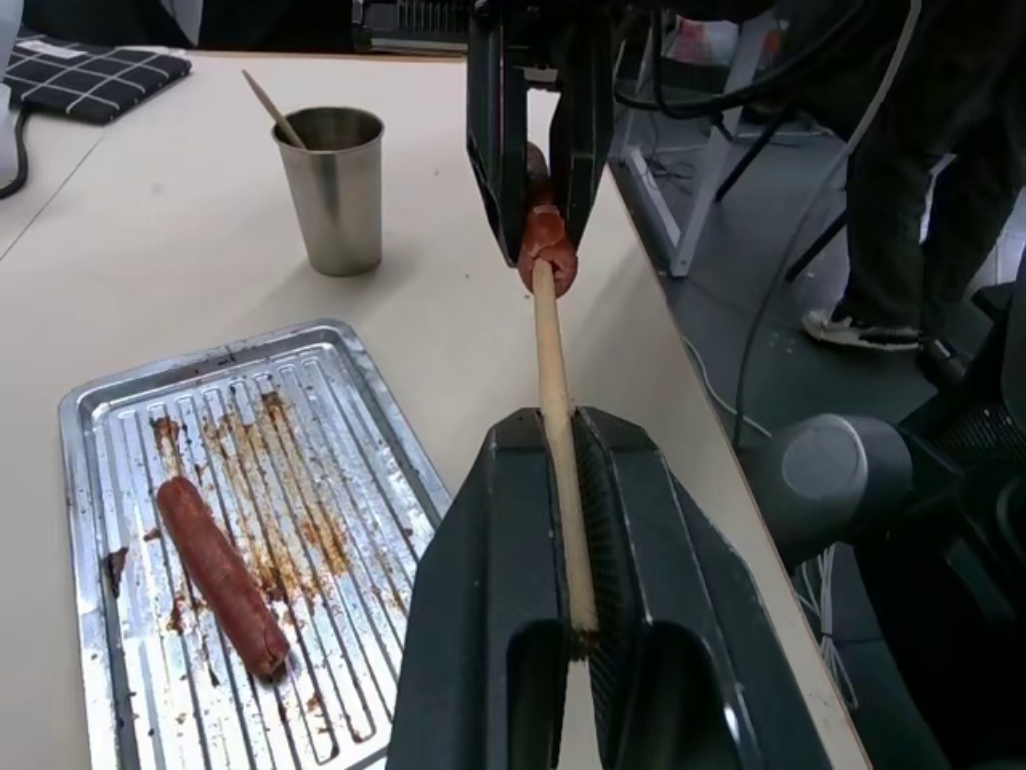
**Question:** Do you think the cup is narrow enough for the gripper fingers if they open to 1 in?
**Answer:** No.

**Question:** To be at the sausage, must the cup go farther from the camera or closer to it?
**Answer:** Closer.

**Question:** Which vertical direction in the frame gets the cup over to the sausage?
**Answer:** Down.

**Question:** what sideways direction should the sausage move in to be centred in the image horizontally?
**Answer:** Right.

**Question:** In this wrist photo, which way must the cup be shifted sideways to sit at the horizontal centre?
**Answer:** Right.

